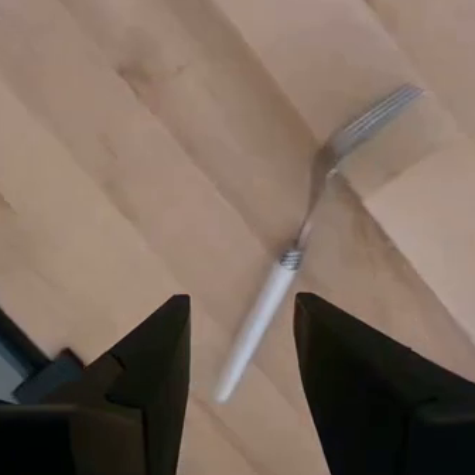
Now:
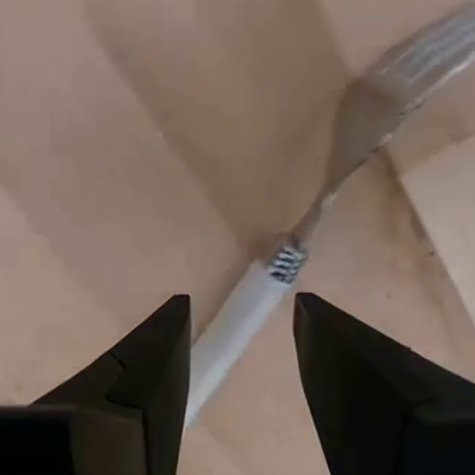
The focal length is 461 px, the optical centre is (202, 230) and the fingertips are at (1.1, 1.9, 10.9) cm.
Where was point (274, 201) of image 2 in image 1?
[281, 220]
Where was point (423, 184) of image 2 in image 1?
[378, 206]
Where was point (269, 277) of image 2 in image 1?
[282, 267]
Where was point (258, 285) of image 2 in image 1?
[276, 270]
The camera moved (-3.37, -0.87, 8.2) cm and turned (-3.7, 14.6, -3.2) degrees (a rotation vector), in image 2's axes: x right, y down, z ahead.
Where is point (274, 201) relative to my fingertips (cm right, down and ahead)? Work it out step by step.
Same point in image 1: (281, 220)
Lens distortion: small
Corrected for the turn = (281, 220) rotated by (3.7, -14.6, 3.2) degrees = (164, 191)
Disparity in x = 164 − 274 = -110 px
Pixels from centre = 164 − 202 = -38 px
Depth = (focal length × move right − pixels from centre × move ahead) ÷ disparity = (461 × (-3.37) − (-38) × 8.2) ÷ (-110) = (-1553.57 − (-311.6)) ÷ (-110) = -1241.97 ÷ (-110) = 11.3 cm
Right of the camera = (x − centre x) × depth ÷ focal length = (274 − 202) × 11.3 ÷ 461 = 1.8 cm
Down from the camera = (y − centre y) × depth ÷ focal length = (201 − 230) × 11.3 ÷ 461 = -0.7 cm
Offset = (right, down, depth) − fingertips = (1.8, -0.7, 11.3) − (1.1, 1.9, 10.9) = (0.7, -2.6, 0.4) cm
Between the fingers? no
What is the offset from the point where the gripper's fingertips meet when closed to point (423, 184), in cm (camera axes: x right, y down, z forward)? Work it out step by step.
Same point in image 1: (378, 206)
Lens distortion: small
Corrected for the turn = (378, 206) rotated by (3.7, -14.6, 3.2) degrees = (255, 184)
Disparity in x = 255 − 423 = -168 px
Pixels from centre = 255 − 202 = 53 px
Depth = (focal length × move right − pixels from centre × move ahead) ÷ disparity = (461 × (-3.37) − 53 × 8.2) ÷ (-168) = (-1553.57 − 434.6) ÷ (-168) = -1988.17 ÷ (-168) = 11.8 cm
Right of the camera = (x − centre x) × depth ÷ focal length = (423 − 202) × 11.8 ÷ 461 = 5.7 cm
Down from the camera = (y − centre y) × depth ÷ focal length = (184 − 230) × 11.8 ÷ 461 = -1.2 cm
Offset = (right, down, depth) − fingertips = (5.7, -1.2, 11.8) − (1.1, 1.9, 10.9) = (4.6, -3.1, 0.9) cm
Between the fingers? no
